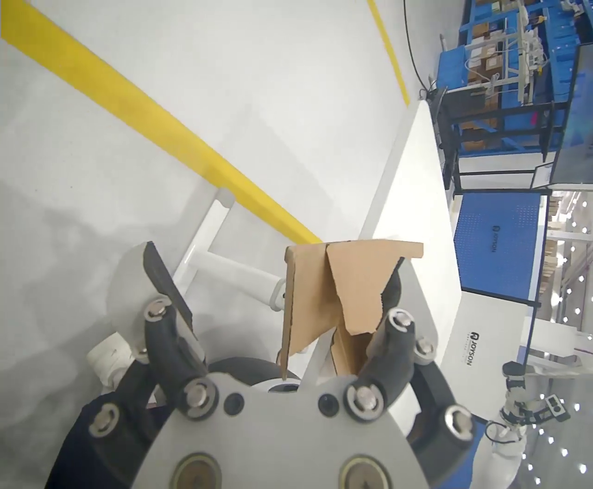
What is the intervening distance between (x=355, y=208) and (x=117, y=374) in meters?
1.337

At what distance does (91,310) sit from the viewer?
0.539 metres

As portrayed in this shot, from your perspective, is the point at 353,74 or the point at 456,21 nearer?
the point at 353,74

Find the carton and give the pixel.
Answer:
[334,287]

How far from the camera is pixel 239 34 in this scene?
0.719 metres

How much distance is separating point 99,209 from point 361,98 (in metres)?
1.416

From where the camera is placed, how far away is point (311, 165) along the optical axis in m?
1.054

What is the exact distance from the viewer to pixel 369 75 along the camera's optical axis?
130.2 centimetres

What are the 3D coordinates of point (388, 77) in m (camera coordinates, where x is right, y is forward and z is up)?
(0.728, 1.473, 1.187)

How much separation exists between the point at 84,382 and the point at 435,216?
0.893 meters

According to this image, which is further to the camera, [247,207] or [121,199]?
[247,207]

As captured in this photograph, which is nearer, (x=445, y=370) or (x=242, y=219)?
(x=242, y=219)

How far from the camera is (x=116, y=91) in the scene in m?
0.522

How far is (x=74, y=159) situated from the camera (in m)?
0.489

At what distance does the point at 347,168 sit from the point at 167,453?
1.372 metres

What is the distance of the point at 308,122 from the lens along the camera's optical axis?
1003 millimetres

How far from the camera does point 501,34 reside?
6.474 feet

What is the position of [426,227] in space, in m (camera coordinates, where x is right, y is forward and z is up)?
(0.229, 0.348, 0.034)
